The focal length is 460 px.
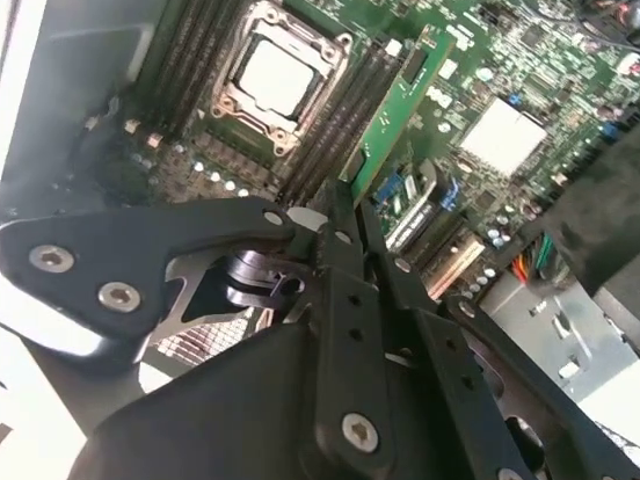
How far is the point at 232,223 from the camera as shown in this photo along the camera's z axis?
107mm

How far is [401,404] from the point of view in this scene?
0.280ft

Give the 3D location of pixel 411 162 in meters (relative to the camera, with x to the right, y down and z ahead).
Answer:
(0.068, -0.058, 0.346)

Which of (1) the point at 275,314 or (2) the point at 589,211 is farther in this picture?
(2) the point at 589,211

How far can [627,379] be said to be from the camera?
242 mm

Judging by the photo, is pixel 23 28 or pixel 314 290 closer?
pixel 314 290

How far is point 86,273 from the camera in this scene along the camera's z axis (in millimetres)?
75

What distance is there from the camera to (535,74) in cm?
30.9

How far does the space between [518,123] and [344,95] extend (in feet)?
0.403

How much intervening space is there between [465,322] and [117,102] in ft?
1.027

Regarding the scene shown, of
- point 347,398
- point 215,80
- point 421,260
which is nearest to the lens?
point 347,398

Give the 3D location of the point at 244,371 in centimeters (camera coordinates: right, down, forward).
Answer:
(-1.3, 2.2, 7.7)

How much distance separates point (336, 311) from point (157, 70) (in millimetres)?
310

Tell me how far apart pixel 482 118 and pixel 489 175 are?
0.156 feet

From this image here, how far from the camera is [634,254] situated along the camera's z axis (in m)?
0.241

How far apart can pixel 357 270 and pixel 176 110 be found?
28.5cm

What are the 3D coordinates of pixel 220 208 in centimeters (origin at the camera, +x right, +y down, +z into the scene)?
(-2.4, -0.8, 11.0)

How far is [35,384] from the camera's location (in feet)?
0.231

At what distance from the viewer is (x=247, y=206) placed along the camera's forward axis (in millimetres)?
117

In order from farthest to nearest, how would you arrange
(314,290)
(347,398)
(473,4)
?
(473,4)
(314,290)
(347,398)

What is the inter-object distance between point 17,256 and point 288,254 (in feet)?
0.210

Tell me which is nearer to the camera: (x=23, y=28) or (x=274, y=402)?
(x=274, y=402)

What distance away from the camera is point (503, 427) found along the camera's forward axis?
80 millimetres
